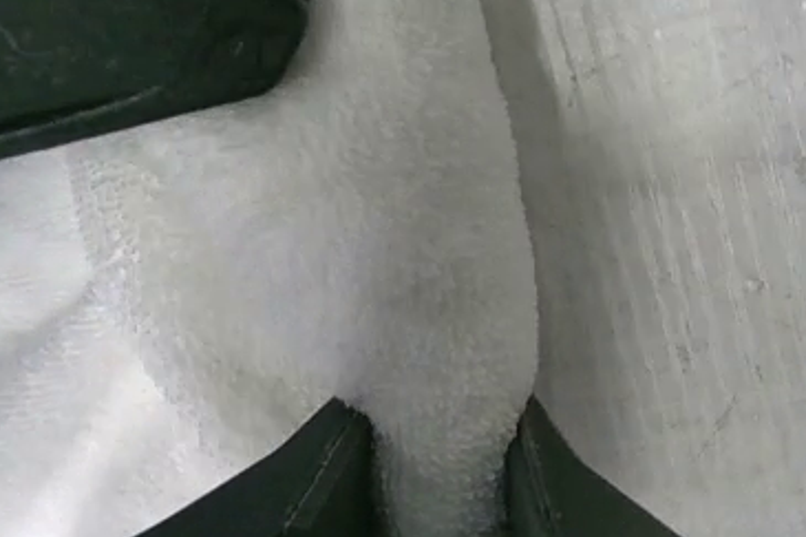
1. How much more must the gripper move forward for its fingers to be level with the white terry towel at (32, 352)?
2.7 cm
2. Figure out whether the white terry towel at (32, 352) lies left or right of the hand.
left
